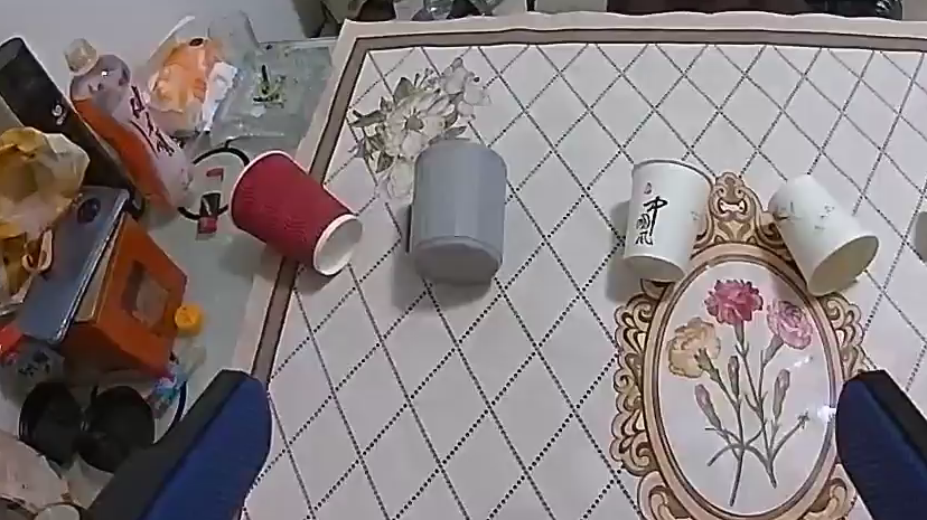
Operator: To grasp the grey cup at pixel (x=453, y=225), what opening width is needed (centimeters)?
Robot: Around 7.7 cm across.
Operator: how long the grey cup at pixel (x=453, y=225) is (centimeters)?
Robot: Best guess, 12.2 cm.
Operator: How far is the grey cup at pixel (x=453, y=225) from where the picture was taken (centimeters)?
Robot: It's 54.7 cm away.
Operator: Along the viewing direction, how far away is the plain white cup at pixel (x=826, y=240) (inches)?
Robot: 20.5 in from the camera.
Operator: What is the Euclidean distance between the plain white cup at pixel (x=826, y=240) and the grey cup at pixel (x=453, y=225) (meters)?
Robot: Roughly 0.300 m.
